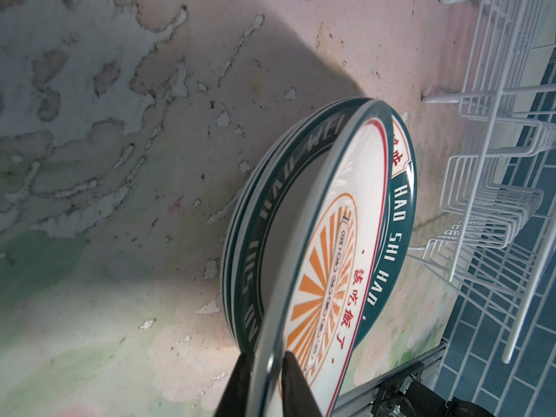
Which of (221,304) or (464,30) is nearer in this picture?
(221,304)

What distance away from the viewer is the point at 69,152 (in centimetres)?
8.7

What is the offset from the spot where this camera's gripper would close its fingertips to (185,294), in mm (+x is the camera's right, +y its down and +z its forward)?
(-47, -12, 38)

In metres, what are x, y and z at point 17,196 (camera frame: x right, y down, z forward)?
(-0.094, -0.004, 0.080)

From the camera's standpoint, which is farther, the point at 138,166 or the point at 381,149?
the point at 381,149

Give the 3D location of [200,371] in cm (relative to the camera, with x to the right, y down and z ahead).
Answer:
(-5.1, 10.0, 14.4)

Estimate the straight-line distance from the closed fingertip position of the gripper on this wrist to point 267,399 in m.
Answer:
0.03

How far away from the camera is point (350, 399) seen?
1.039 ft

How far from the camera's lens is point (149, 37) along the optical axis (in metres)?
0.10

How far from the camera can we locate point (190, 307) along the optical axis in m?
0.13

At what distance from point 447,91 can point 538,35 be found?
0.35 meters

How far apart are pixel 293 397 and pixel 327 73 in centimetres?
17.0

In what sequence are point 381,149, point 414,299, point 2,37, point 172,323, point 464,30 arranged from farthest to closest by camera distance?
point 414,299
point 464,30
point 381,149
point 172,323
point 2,37

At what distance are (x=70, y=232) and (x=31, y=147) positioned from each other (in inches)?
1.23

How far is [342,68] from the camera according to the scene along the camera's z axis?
0.17 meters

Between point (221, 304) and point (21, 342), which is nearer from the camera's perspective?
point (21, 342)

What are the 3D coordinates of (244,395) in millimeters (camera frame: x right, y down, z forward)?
(-10, 51, 63)

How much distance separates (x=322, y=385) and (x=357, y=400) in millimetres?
242

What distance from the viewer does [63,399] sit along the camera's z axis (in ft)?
0.32

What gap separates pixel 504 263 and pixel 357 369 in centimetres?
54.0

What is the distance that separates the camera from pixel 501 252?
2.011 feet

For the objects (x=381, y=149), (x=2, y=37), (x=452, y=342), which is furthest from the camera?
(x=452, y=342)

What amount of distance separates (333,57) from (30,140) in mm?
165

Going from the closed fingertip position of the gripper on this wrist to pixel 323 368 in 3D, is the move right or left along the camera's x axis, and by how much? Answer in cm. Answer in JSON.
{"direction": "right", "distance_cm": 3.9}

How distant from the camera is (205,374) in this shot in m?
0.15

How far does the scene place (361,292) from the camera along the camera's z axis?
0.661 ft

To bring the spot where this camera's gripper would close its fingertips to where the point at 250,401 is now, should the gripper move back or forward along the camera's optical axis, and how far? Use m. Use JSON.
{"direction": "back", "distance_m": 0.027}
